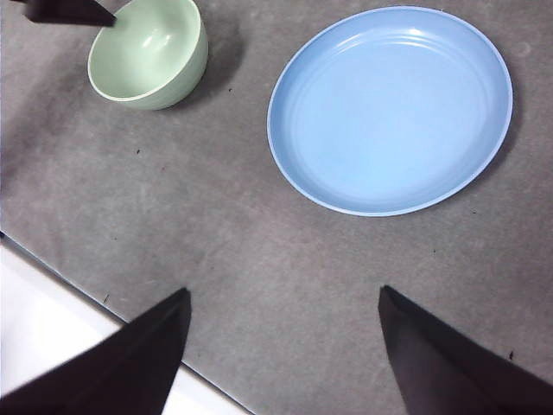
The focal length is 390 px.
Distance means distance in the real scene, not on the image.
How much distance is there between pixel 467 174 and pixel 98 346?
0.925ft

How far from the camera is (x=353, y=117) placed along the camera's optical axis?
362 mm

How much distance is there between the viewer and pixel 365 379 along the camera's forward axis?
0.290 m

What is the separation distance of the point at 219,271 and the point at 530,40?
1.111 feet

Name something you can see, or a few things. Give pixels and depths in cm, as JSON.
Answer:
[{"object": "wide blue plate", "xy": [390, 107], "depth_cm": 35.3}]

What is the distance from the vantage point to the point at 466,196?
0.310m

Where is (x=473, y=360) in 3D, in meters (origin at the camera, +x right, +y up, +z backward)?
(0.038, -0.031, -0.079)

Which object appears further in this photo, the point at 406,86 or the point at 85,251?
the point at 85,251

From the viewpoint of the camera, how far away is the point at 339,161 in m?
0.349

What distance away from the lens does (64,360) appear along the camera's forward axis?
0.373 m

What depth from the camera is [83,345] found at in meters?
0.372

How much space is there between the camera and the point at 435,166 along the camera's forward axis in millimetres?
320

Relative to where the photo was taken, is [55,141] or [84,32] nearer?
[55,141]

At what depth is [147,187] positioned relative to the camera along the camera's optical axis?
1.349 ft

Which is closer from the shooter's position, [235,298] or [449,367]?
[449,367]

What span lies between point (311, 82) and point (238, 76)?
0.292 feet

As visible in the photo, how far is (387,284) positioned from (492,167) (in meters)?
0.125

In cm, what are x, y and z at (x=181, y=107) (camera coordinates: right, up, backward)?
(-11.3, 11.0, -43.3)
